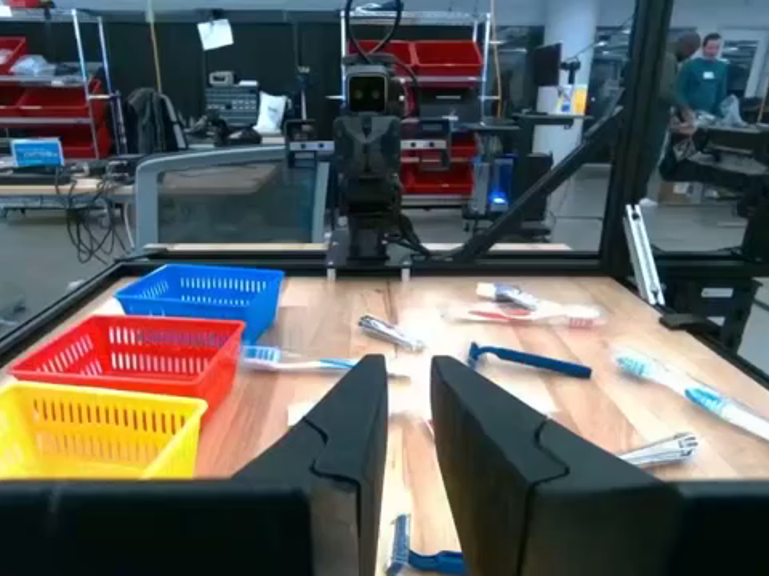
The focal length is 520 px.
Which direction would be a mistaken instruction for sliding from the toothbrush near (688, 392) over to the razor near (527, 360) in this image, right or left?
=> right
Pushing the razor near (527, 360) from its left side in the image, would it travel toward the edge or the middle of the photo?
=> the edge
Suppose a robot must pull the toothbrush near (688, 392), not push it, so it ends up further off-centre in the image. Which side of the toothbrush near (688, 392) should the gripper hold, right or left?
=> right
